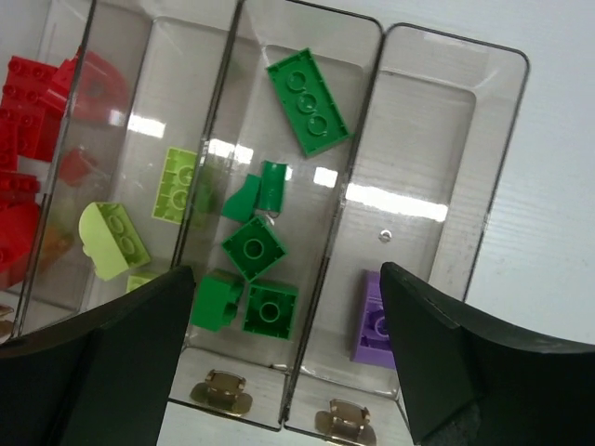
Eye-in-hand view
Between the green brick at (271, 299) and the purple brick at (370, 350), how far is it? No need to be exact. 3 inches
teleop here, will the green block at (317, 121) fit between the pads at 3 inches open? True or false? true
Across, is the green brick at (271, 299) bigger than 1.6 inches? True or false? false
